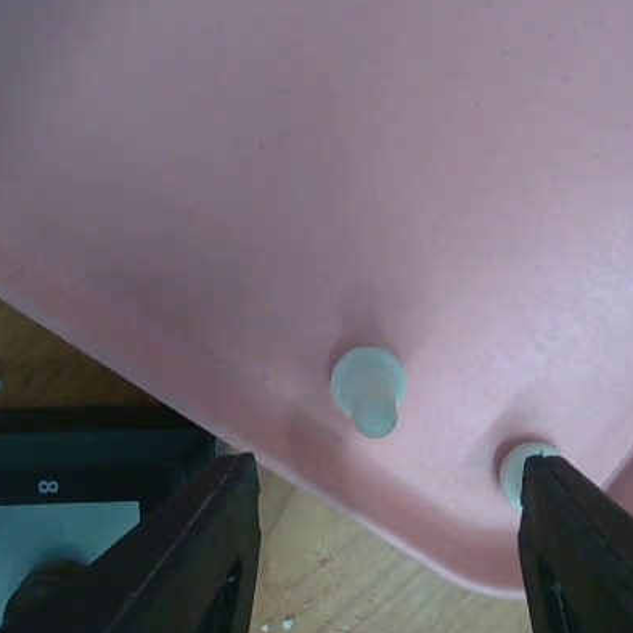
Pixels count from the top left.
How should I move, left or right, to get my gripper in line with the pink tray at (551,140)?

right

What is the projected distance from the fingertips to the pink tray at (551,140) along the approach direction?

0.059 m

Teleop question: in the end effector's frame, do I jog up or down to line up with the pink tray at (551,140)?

up

